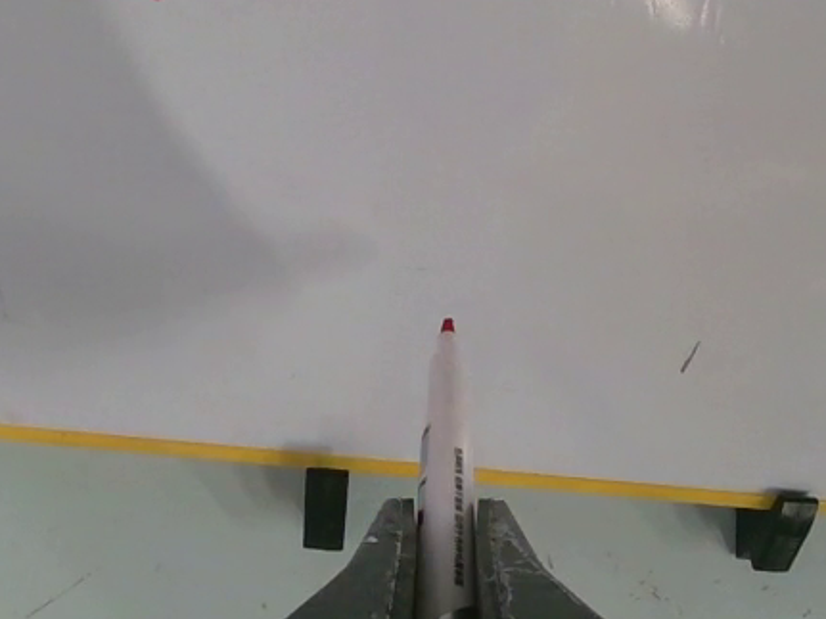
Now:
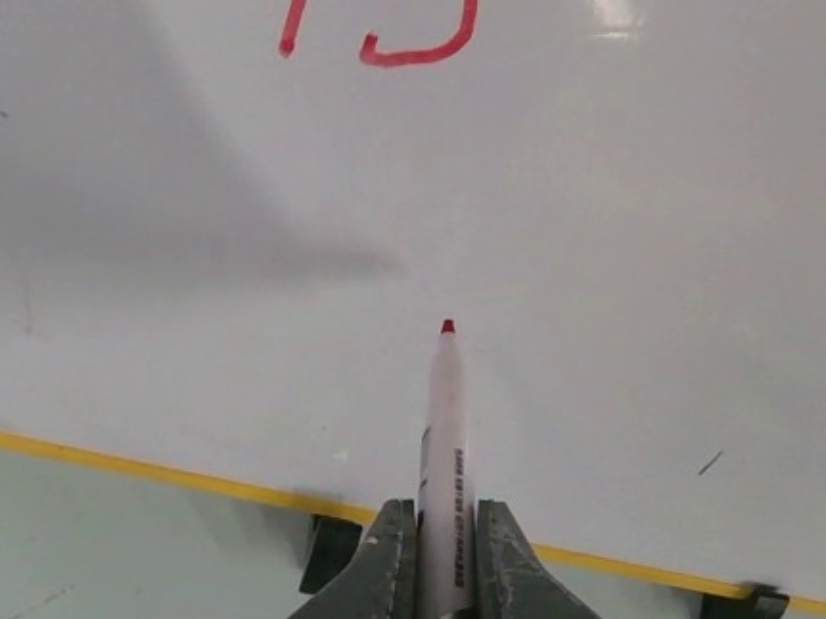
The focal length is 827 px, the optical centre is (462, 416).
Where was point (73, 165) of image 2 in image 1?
[2, 145]
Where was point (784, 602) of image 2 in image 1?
[814, 506]
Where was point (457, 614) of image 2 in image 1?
on the gripper
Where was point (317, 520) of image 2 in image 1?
[309, 473]
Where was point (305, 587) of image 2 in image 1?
[307, 543]
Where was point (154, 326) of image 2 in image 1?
[112, 295]
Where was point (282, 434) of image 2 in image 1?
[256, 388]
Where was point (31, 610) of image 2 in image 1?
[62, 594]
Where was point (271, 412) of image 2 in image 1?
[240, 367]
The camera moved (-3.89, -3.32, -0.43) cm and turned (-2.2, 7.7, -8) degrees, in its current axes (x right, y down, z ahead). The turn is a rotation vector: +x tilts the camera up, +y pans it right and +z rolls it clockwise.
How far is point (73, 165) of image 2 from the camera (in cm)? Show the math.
Same point in image 1: (2, 145)
Lens distortion: small
Corrected for the turn = (2, 145) rotated by (2.2, -7.7, 8) degrees = (-114, 7)
Shift in x = -114 - 73 = -187 px
Pixels from centre = -114 - 462 = -576 px
Depth = (focal length × move right - pixels from centre × move ahead) / shift = (827 × (-3.89) - (-576) × (-0.43)) / (-187) = (-3217.03 - 247.68) / (-187) = -3464.71 / (-187) = 18.5 cm
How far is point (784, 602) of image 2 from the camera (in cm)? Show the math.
Same point in image 1: (814, 506)
Lens distortion: small
Corrected for the turn = (814, 506) rotated by (2.2, -7.7, 8) degrees = (676, 509)
Shift in x = 676 - 784 = -108 px
Pixels from centre = 676 - 462 = 214 px
Depth = (focal length × move right - pixels from centre × move ahead) / shift = (827 × (-3.89) - 214 × (-0.43)) / (-108) = (-3217.03 - (-92.02)) / (-108) = -3125.01 / (-108) = 28.9 cm
